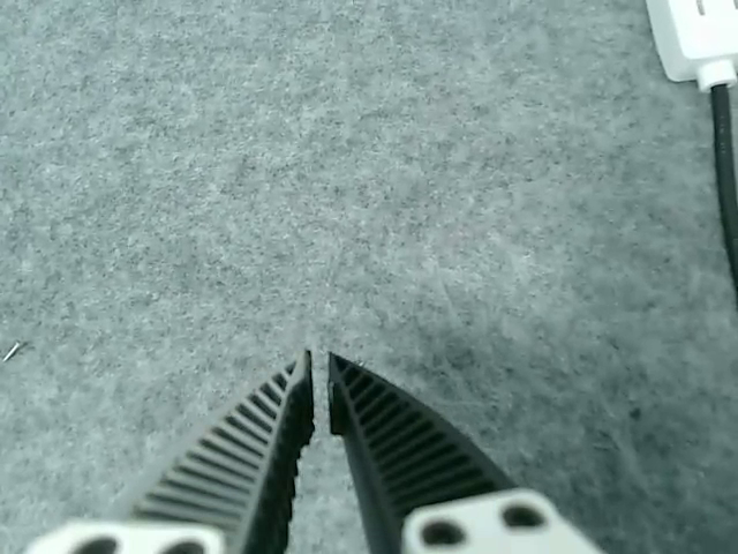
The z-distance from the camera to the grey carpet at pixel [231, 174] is 0.175 metres.
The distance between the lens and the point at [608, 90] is 0.165 metres.
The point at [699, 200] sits 0.156 metres from the camera.
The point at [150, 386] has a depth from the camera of 0.161 metres.
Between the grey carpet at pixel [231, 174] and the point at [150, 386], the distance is 0.072 metres.
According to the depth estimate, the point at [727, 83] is 0.160 metres from the camera.
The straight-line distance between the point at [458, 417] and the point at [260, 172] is 0.099 metres.
